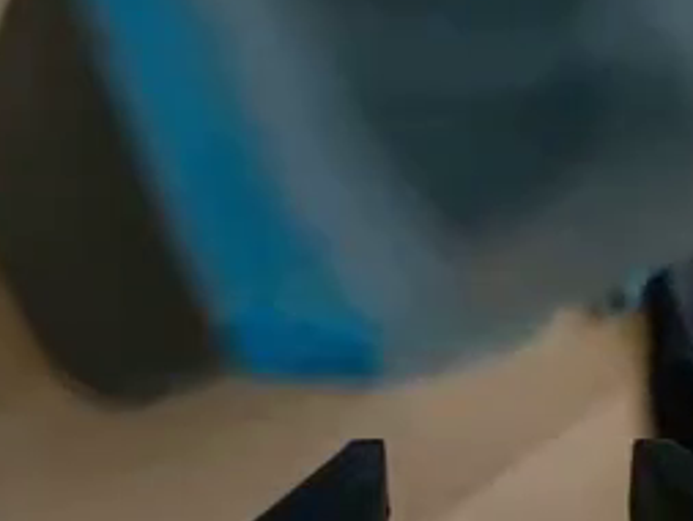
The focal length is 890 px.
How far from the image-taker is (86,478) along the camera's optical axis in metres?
0.341

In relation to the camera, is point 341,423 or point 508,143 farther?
point 341,423

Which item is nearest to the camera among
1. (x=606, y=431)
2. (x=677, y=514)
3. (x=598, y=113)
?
(x=677, y=514)

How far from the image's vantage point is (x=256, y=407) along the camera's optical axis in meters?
0.394

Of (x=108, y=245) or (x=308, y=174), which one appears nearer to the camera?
(x=308, y=174)

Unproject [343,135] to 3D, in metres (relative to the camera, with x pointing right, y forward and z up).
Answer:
(0.000, 0.149, 0.020)

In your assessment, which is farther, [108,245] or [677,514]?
[108,245]

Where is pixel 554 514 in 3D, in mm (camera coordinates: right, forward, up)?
(115, 473, -140)

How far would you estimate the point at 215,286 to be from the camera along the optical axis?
0.150 meters

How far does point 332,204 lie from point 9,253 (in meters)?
0.245

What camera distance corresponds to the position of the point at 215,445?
376 mm

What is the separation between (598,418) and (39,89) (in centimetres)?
36.9

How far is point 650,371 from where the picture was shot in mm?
566

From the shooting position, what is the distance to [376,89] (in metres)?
0.149

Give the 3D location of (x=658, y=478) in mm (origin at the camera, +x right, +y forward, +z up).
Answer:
(33, 91, -23)

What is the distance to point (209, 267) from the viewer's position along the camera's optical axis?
0.494ft

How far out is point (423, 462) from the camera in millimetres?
434

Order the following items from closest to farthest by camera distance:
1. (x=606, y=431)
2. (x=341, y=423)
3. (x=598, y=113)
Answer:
(x=598, y=113), (x=341, y=423), (x=606, y=431)

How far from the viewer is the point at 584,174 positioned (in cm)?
13.4

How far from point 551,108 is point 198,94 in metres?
0.059

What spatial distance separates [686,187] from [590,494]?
400 mm

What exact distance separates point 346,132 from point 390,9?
2.2 cm

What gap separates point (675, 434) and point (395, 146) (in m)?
0.462
